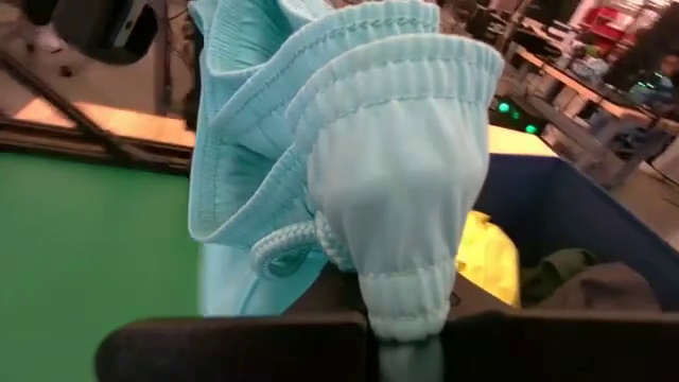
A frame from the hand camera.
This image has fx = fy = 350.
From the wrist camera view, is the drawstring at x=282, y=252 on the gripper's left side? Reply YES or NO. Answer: YES
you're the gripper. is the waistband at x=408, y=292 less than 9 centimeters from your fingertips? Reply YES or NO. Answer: YES
